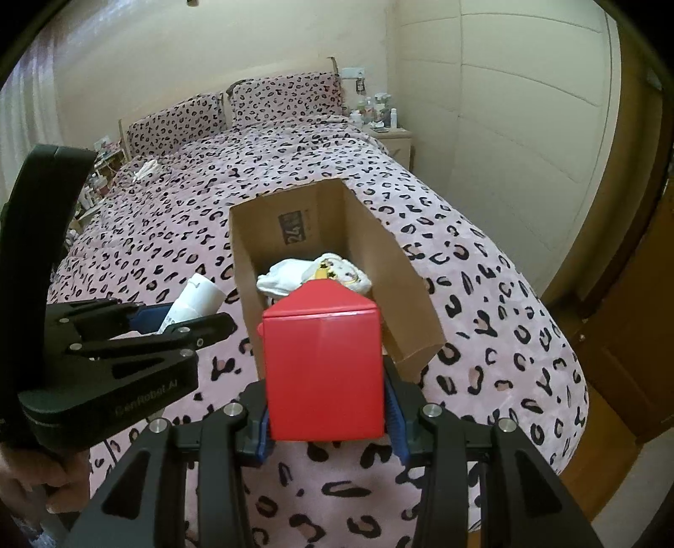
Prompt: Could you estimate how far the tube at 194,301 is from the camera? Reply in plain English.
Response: The tube at 194,301 appears at a camera distance of 148 millimeters.

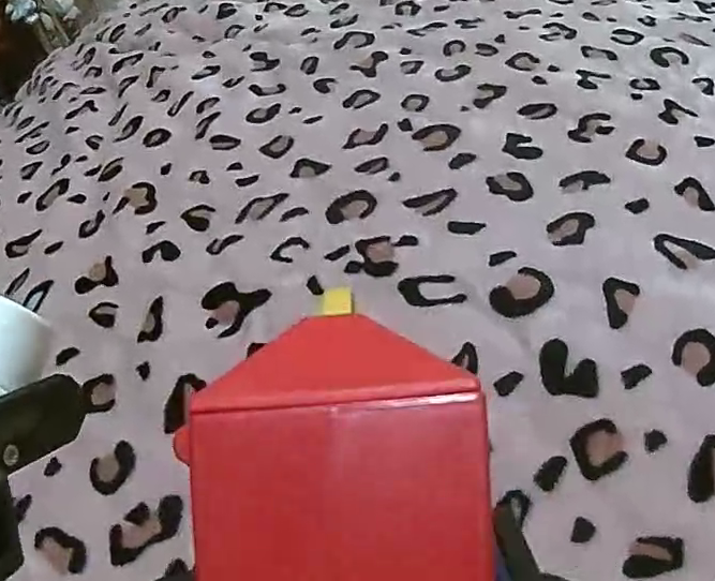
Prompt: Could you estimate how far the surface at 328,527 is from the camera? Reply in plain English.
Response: The surface at 328,527 appears at a camera distance of 79 millimeters.

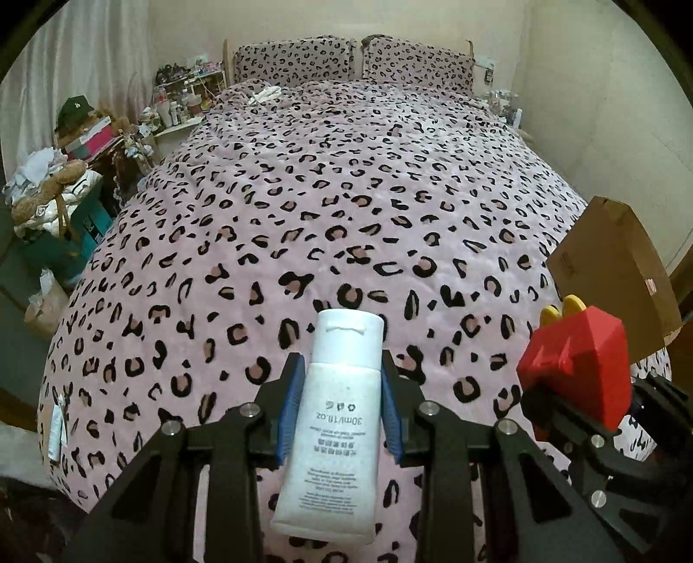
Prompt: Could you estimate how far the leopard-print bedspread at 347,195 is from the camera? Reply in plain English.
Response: The leopard-print bedspread at 347,195 appears at a camera distance of 469 millimeters.

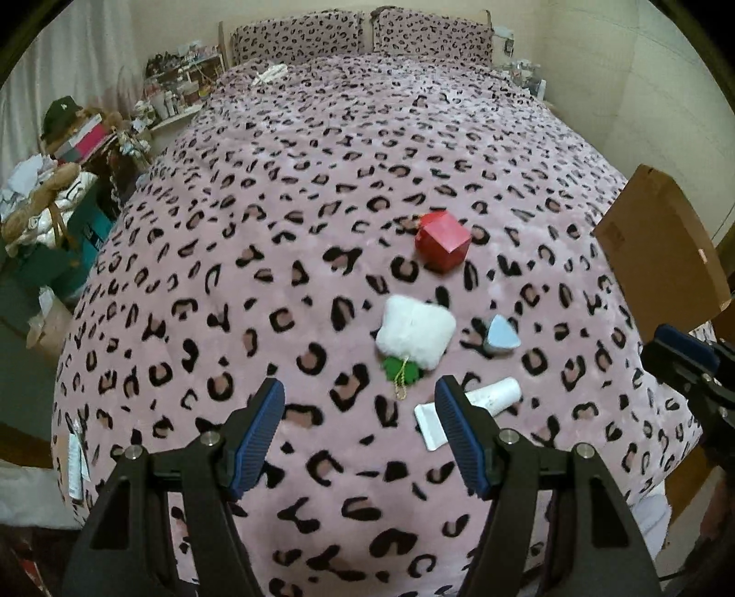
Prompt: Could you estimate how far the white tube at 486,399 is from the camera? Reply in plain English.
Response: The white tube at 486,399 appears at a camera distance of 236 millimeters.

